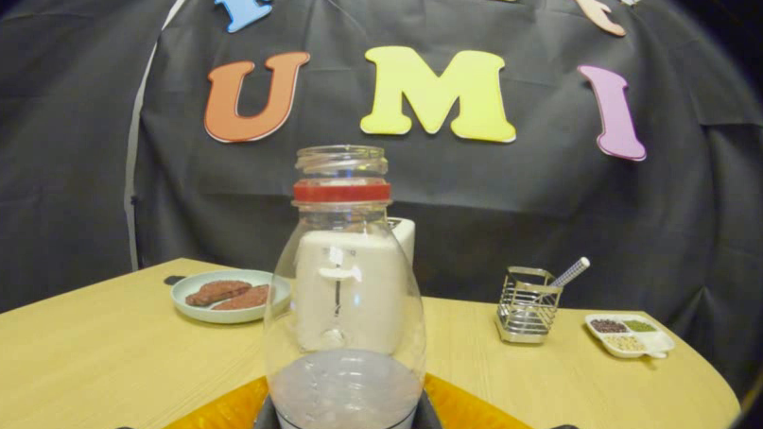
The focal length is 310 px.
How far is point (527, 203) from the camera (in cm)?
53.4
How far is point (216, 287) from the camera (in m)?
0.483
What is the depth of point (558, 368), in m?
0.270
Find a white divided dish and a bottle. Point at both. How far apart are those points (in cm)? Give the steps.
White divided dish: at (257, 278), depth ≈ 53.0 cm
Bottle: at (346, 333), depth ≈ 9.3 cm
Difference across the image ≈ 15.4 cm
Depth difference = 53.0 - 9.3 = 43.7 cm
Distance = √(difference across the image² + depth difference²) = √(15.4² + 43.7²) = 46.3 cm
